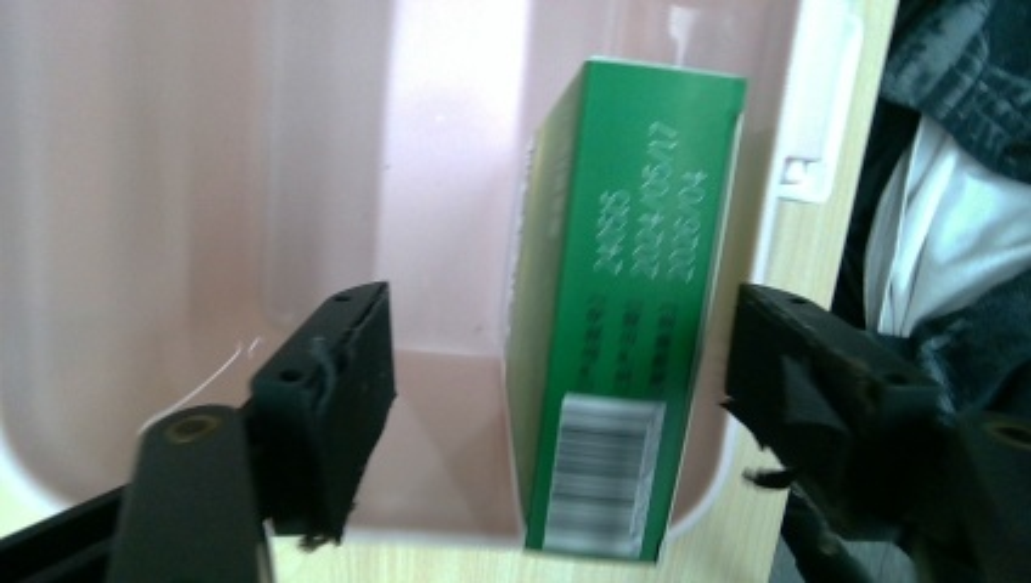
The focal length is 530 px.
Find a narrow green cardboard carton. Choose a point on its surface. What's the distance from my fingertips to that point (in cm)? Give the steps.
Where the fingertips would meet: pixel (560, 326), depth ≈ 11.4 cm
Narrow green cardboard carton: pixel (631, 161), depth ≈ 8.9 cm
Forward = object depth − fingertip depth = 8.9 − 11.4 = -2.5 cm
Right of the fingertips ≈ 1.0 cm
Down from the fingertips ≈ -2.9 cm
Distance = √(forward² + right² + down²) = √((-2.5)² + 1.0² + (-2.9)²) = 4.0 cm
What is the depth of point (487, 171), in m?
0.23
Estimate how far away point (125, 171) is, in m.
0.15
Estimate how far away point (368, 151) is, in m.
0.22
